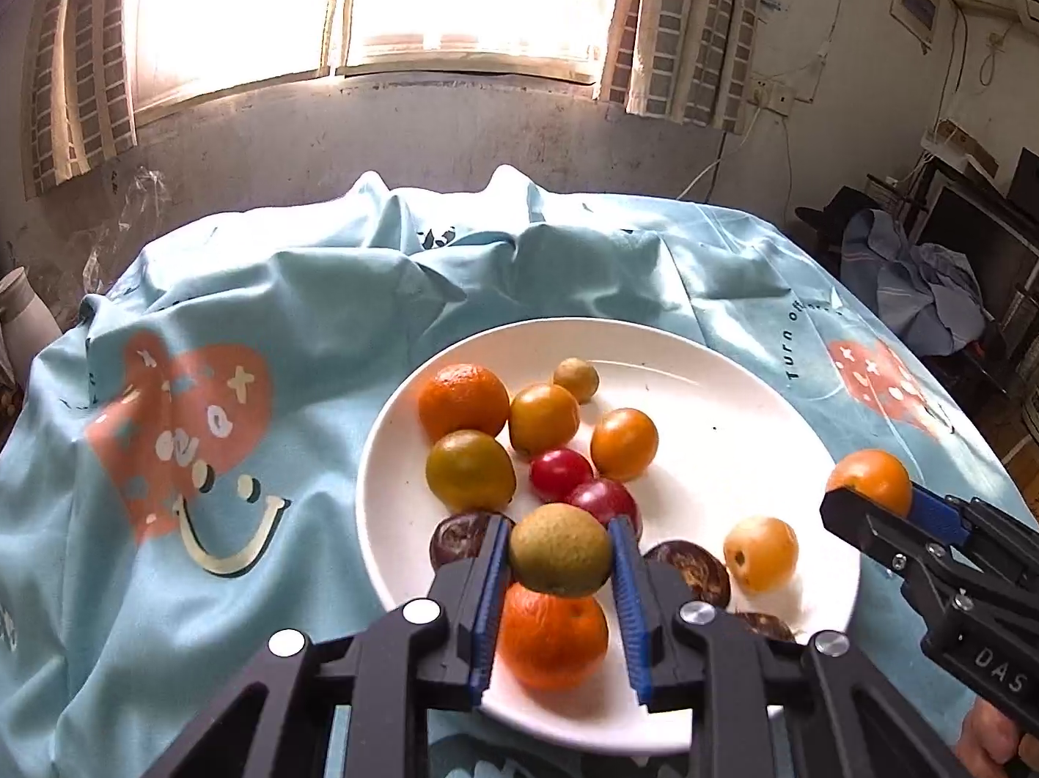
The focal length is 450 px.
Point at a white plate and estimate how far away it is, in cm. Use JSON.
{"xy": [382, 476], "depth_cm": 19.3}
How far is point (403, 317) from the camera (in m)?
0.282
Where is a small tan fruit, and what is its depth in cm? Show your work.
Position in the image: (559, 549)
Opposite edges: (509, 544), (612, 556)
Span in the image = sqrt((612 - 509)^2 + (556 - 544)^2) = 104 px
Actual span ≈ 2.6 cm
Distance = focal length * actual span / span in the image = 450 * 2.6 / 104 = 11.2 cm
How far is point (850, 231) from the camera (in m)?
0.882
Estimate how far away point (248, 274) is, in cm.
22.6
